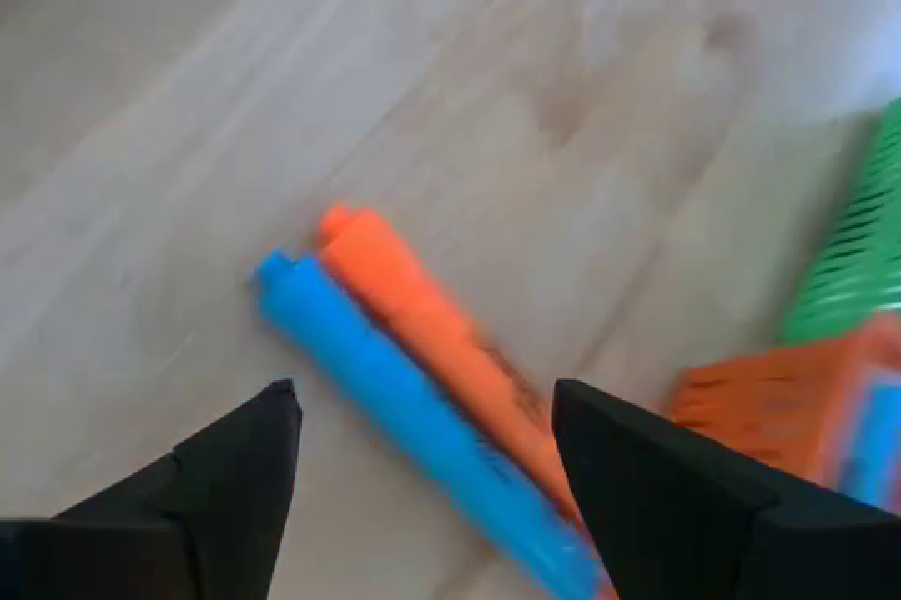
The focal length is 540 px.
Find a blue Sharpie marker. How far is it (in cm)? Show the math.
Pixel: (304, 302)
Edge pixels: (406, 450), (451, 405)
Size in the image = √((451 - 406)² + (450 - 405)²) = 64 px
Real size ≈ 1.6 cm
Depth = focal length · real size / size in the image = 540 · 1.6 / 64 = 13.5 cm
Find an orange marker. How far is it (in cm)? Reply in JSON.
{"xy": [366, 257], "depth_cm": 13.0}
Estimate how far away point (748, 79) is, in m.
0.20
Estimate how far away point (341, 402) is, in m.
0.14
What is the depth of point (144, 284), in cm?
12.6
